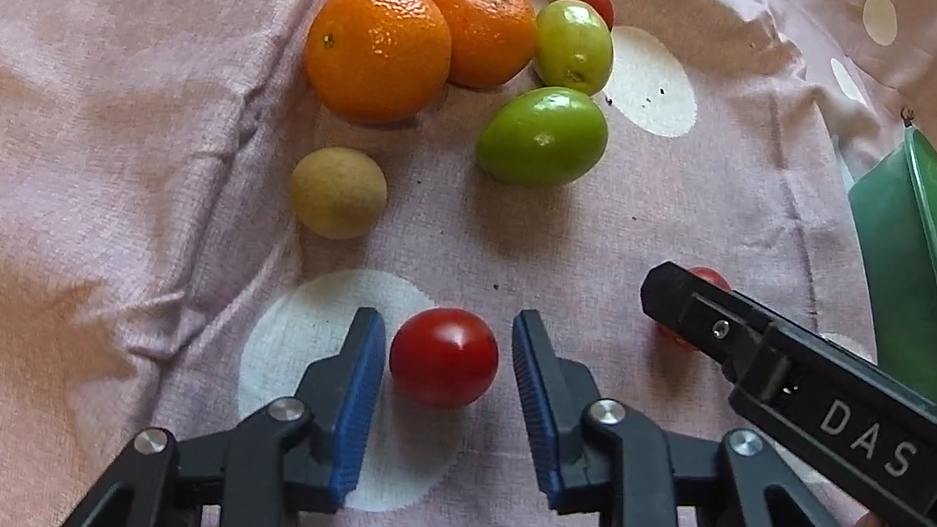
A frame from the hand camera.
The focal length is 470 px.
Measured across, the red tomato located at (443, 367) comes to twenty-seven millimetres.
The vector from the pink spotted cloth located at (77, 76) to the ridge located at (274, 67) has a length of eighty-three millimetres.
